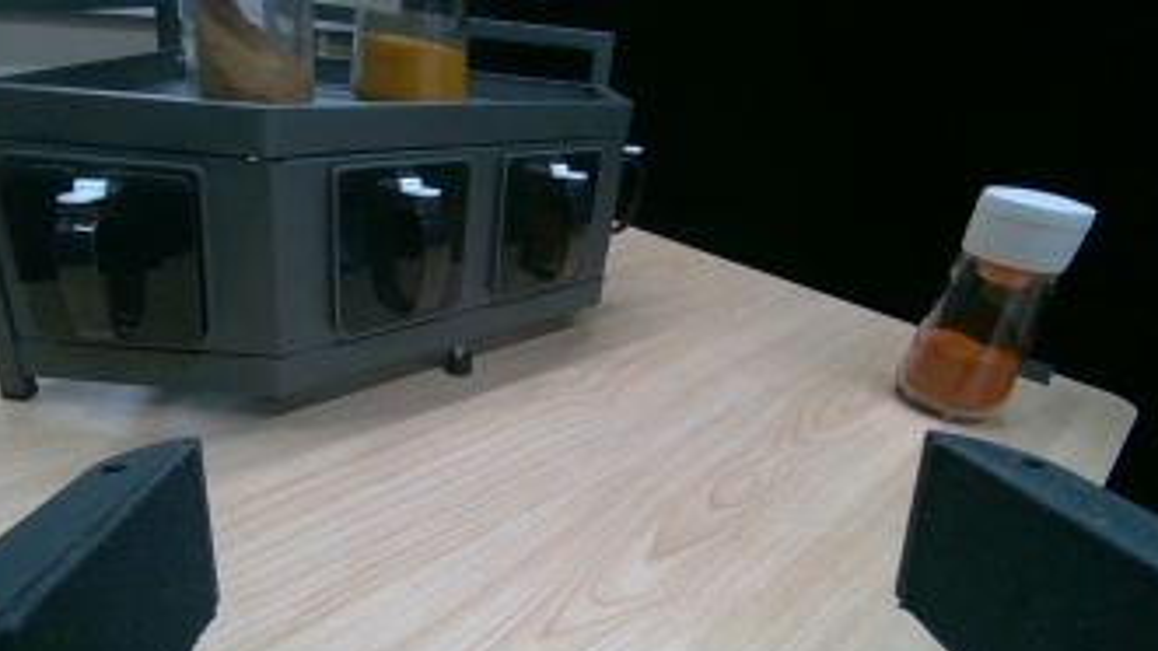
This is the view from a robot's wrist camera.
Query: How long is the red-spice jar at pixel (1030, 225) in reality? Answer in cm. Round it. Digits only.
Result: 14
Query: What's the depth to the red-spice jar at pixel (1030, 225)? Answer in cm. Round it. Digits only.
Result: 43
